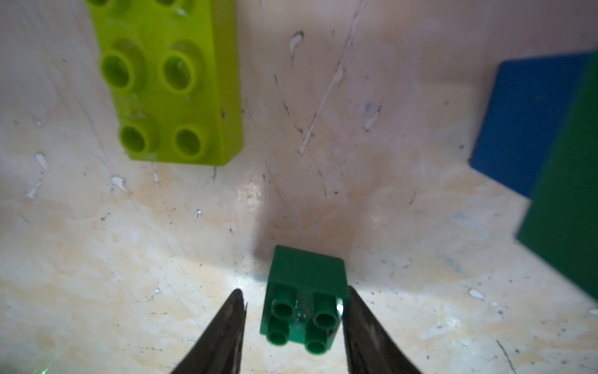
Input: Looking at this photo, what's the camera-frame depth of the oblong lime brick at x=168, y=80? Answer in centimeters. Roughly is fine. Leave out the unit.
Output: 5
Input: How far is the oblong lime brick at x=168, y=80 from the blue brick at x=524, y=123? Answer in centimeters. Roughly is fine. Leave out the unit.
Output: 9
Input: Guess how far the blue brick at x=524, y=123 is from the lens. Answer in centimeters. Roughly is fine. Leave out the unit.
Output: 5
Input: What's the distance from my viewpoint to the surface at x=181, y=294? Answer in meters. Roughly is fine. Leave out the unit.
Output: 0.12
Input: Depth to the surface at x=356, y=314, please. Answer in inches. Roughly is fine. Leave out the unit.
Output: 3
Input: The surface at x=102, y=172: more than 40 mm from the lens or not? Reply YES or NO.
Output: YES
